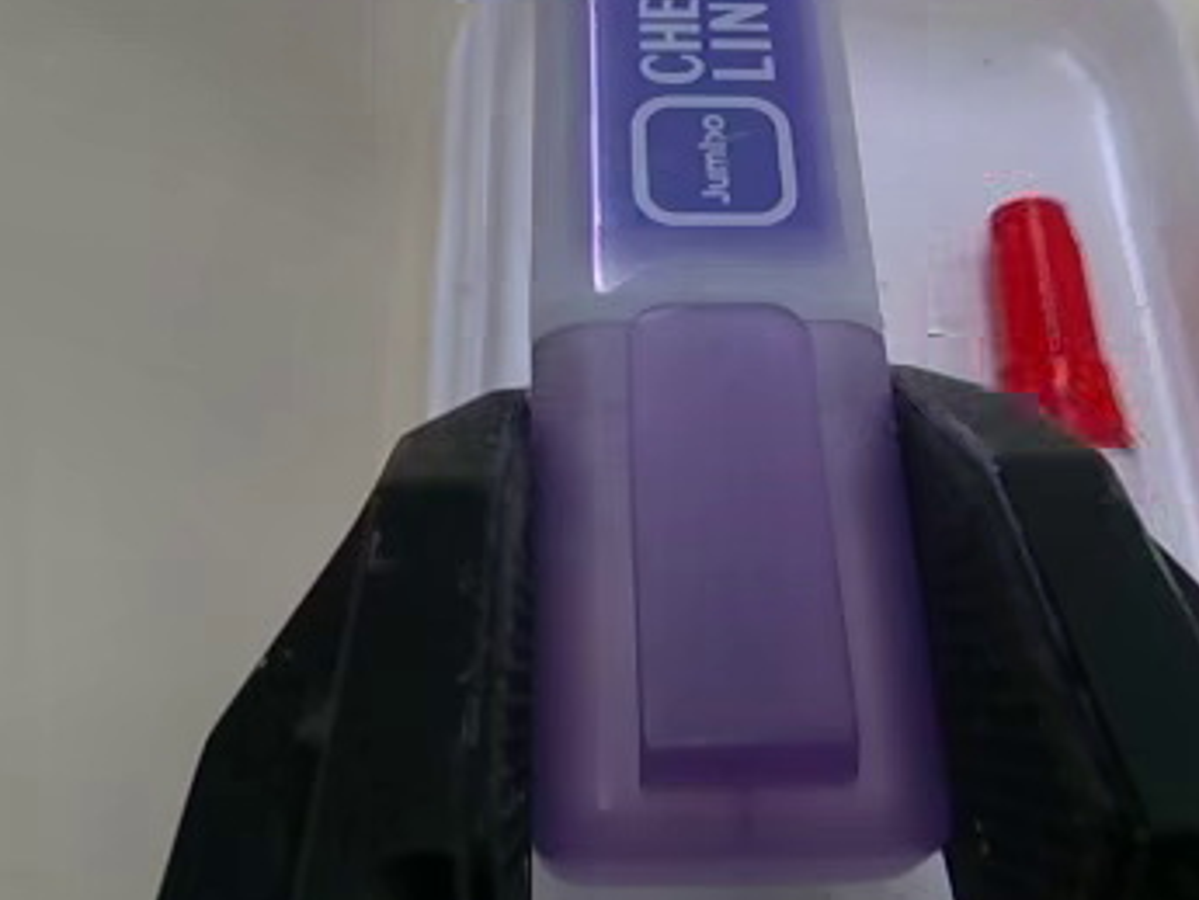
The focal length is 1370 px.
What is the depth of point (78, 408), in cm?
13.6
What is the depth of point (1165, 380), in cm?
16.4
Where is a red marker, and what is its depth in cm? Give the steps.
Position in the image: (1054, 366)
Edges: (995, 344), (1092, 317)
Size in pixels = sqrt((1092 - 995)^2 + (344 - 317)^2) = 101 px
Physical size: about 1.1 cm
Distance from the camera = focal length * physical size / size in pixels = 1370 * 1.1 / 101 = 14.9 cm
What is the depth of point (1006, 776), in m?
0.070
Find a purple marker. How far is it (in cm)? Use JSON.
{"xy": [738, 707], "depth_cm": 7.9}
